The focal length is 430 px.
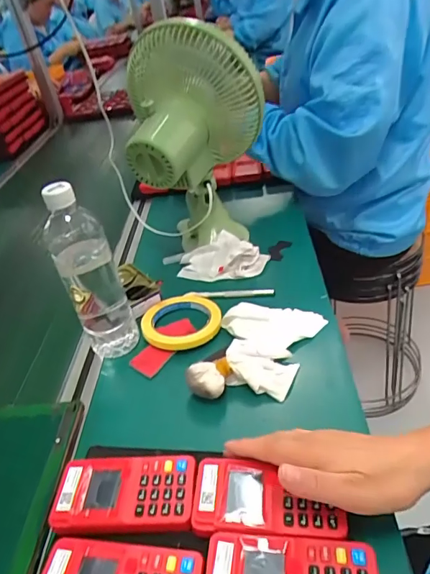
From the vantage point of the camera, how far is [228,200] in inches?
33.46

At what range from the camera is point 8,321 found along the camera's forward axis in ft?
3.365

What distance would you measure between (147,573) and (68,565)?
0.062 metres

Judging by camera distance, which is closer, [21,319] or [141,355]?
[141,355]

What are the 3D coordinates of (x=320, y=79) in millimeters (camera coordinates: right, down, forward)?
(173, -341, 709)

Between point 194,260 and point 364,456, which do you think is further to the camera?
point 194,260

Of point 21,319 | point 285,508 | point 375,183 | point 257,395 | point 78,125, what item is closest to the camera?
point 285,508

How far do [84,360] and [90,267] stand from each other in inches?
5.26

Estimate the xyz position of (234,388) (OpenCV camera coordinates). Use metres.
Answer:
(0.021, 0.111, 0.475)

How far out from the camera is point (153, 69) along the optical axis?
582mm

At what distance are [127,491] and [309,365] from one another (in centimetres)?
23.5

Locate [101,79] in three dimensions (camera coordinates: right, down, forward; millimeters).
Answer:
(-597, -1094, 2274)

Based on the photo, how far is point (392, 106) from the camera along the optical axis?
0.740 metres

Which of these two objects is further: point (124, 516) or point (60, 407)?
point (60, 407)

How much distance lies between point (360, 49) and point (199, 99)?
0.298 m

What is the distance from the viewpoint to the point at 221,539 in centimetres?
32.8

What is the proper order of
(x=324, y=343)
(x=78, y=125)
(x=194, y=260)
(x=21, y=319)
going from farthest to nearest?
1. (x=78, y=125)
2. (x=21, y=319)
3. (x=194, y=260)
4. (x=324, y=343)

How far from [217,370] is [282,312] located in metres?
0.126

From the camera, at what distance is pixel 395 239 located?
89.0 centimetres

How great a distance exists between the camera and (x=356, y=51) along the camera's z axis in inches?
27.07

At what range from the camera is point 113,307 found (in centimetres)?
52.2

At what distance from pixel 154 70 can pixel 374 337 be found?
1215mm

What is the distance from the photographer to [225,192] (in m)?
0.841
